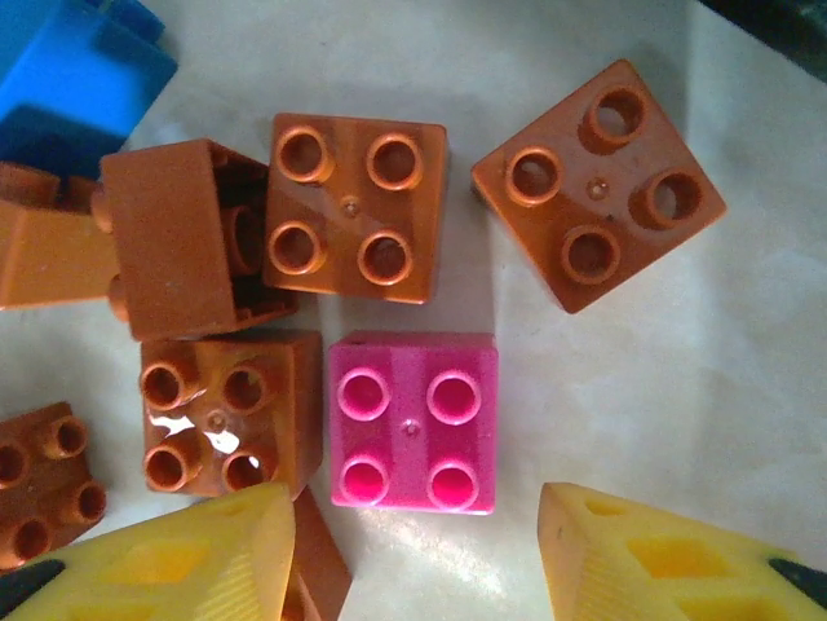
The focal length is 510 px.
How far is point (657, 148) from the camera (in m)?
0.083
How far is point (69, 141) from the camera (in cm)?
10.1
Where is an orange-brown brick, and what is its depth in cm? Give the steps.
Position in the image: (230, 404)
Edges: (145, 414), (321, 414)
Size in pixels = 321 - 145 = 176 px
Actual size ≈ 3.5 cm
Distance from the camera = focal length * actual size / size in pixels = 510 * 3.5 / 176 = 10.1 cm
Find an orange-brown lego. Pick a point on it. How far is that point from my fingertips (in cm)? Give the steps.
Where the fingertips would meet: pixel (417, 508), depth ≈ 9.3 cm
Orange-brown lego: pixel (598, 186), depth ≈ 8.5 cm
Ahead = object depth - fingertip depth = 8.5 - 9.3 = -0.8 cm
Right of the fingertips ≈ 3.1 cm
Down from the fingertips ≈ -5.7 cm
Straight-line distance = sqrt(ahead^2 + right^2 + down^2) = sqrt((-0.8)^2 + 3.1^2 + (-5.7)^2) = 6.5 cm
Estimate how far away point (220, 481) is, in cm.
9.8
